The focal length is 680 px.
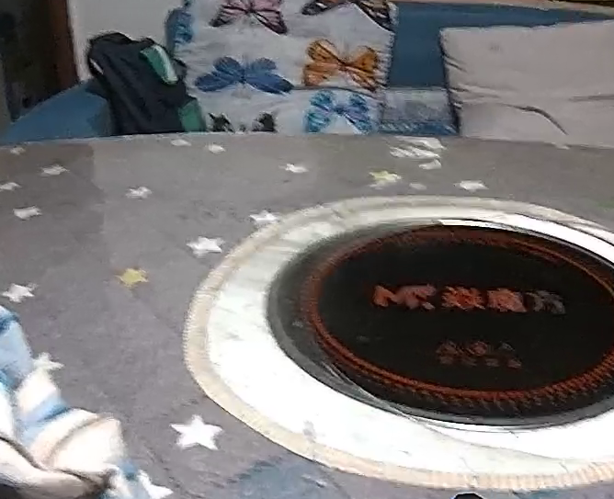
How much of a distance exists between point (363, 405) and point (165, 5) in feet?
6.788

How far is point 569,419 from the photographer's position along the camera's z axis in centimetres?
29.3

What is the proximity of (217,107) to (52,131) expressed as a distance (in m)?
0.521

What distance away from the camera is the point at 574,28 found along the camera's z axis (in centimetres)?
177.7

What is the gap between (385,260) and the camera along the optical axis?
446 mm

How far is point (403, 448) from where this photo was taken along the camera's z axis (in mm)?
273

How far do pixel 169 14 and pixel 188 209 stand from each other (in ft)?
5.448

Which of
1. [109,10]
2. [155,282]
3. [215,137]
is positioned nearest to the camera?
[155,282]

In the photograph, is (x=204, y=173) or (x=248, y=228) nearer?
(x=248, y=228)

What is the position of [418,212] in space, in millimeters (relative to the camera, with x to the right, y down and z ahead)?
(84, -29, 515)

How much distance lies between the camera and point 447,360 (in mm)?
340

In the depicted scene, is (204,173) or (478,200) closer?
(478,200)

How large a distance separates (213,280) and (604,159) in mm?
429

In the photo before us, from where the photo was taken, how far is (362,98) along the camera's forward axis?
186.5cm

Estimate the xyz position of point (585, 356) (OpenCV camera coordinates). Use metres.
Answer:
(0.148, 0.052, 0.340)

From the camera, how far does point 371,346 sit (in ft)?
1.157

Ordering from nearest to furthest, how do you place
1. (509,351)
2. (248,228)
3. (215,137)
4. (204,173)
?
(509,351), (248,228), (204,173), (215,137)

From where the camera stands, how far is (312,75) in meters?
1.842

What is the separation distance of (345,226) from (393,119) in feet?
4.992

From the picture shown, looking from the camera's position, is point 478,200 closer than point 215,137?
Yes

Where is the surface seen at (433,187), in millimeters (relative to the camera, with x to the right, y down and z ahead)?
(105, -52, 565)

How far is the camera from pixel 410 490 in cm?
24.8

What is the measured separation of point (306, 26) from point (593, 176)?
1389 mm
